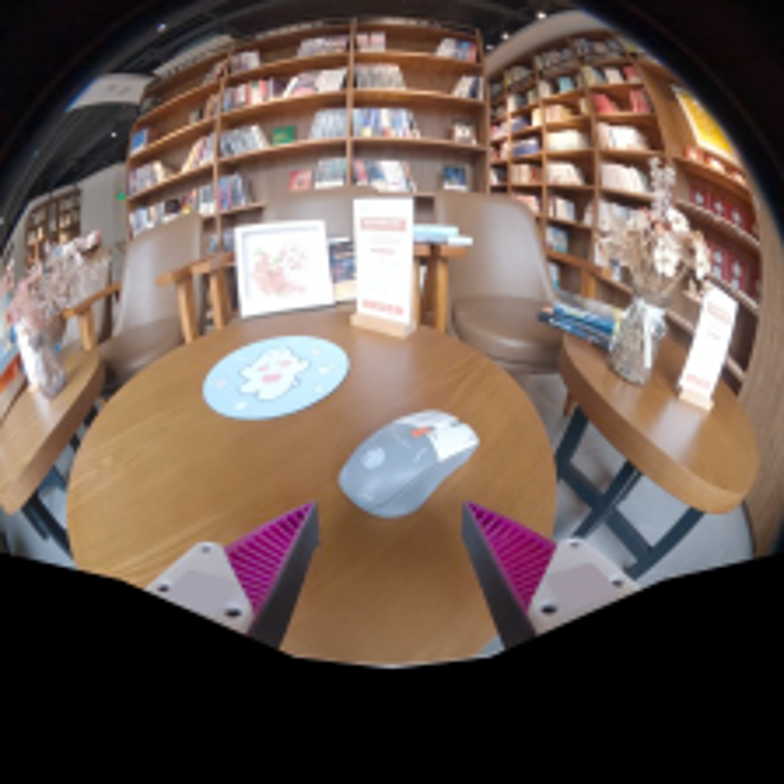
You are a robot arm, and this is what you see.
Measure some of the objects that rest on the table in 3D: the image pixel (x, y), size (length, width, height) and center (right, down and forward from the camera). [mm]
- gray computer mouse: [404, 460]; [112, 58, 36]; [16, 55, 241] mm

